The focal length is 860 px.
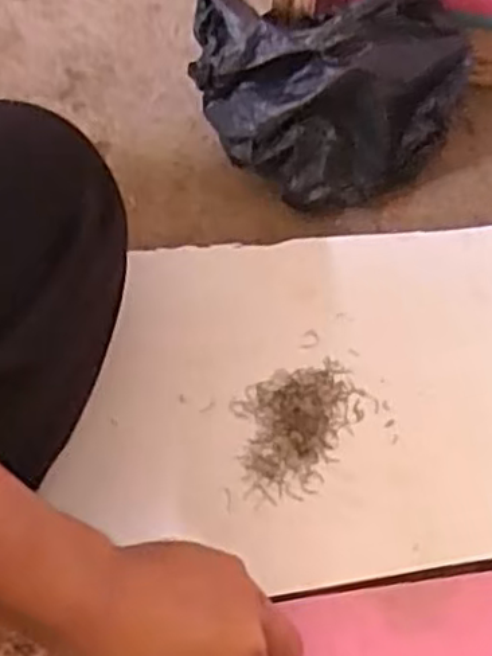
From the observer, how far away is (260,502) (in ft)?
1.89

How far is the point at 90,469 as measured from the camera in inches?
22.90

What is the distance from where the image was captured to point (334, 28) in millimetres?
566

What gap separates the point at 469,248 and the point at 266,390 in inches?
7.24

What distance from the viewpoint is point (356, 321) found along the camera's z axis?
2.024 ft

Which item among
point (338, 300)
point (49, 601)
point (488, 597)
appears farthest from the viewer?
point (338, 300)

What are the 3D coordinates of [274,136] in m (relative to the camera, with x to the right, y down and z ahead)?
(0.022, -0.142, 0.624)

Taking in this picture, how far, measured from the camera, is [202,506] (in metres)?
0.57

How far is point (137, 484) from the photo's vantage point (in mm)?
579

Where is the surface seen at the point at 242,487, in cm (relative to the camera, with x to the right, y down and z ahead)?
(0.0, 9.8, 57.8)

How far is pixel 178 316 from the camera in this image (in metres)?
0.62

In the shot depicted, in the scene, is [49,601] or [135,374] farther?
[135,374]

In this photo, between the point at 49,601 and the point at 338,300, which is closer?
the point at 49,601

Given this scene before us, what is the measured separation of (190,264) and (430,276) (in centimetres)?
17.6

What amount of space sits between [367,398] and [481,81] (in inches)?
11.22

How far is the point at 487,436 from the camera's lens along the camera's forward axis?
0.59 meters

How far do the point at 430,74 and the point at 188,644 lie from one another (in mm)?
395

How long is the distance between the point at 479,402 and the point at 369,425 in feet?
0.26

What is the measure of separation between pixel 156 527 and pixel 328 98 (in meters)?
0.31

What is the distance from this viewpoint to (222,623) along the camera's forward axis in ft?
1.55

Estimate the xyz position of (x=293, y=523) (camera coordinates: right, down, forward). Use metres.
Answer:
(0.032, 0.119, 0.572)

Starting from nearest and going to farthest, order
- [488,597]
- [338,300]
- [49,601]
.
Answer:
[49,601] < [488,597] < [338,300]

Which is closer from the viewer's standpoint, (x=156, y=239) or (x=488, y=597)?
(x=488, y=597)
